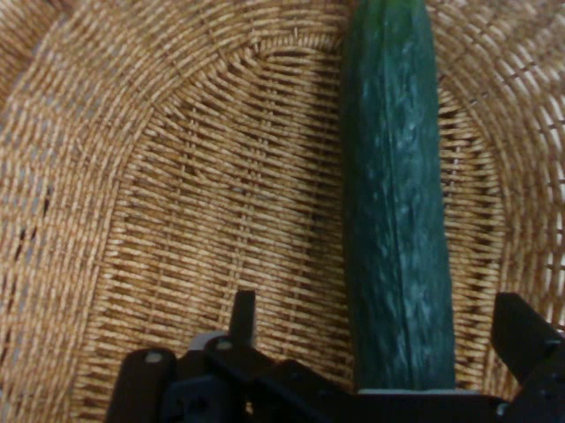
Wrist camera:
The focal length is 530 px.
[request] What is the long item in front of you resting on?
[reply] A woven wicker basket
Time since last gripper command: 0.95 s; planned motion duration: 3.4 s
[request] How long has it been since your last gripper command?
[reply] 0.95 s
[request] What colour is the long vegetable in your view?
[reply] Dark green
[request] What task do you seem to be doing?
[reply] Picking up or placing a cucumber
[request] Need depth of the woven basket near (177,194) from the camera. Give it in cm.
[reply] 24.0 cm
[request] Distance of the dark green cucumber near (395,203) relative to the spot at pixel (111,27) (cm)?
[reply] 13.6 cm
